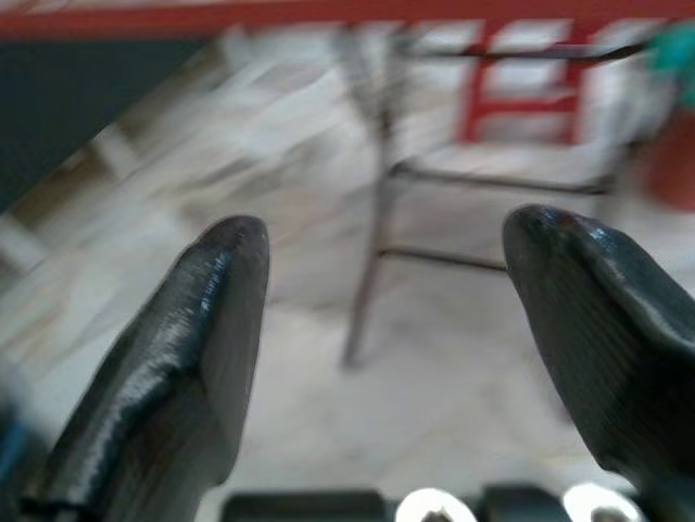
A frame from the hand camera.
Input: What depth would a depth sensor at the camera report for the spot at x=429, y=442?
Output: 78.2 cm
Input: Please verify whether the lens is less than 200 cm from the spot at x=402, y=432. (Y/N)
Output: Y
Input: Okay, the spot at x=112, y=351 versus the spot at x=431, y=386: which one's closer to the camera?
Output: The spot at x=112, y=351
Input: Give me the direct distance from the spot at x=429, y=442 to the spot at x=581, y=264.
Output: 79.9 cm
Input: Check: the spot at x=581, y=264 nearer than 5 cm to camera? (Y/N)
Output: N
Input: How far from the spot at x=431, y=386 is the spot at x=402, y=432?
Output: 10.1 cm
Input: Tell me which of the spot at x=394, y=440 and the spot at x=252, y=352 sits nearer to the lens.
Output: The spot at x=252, y=352
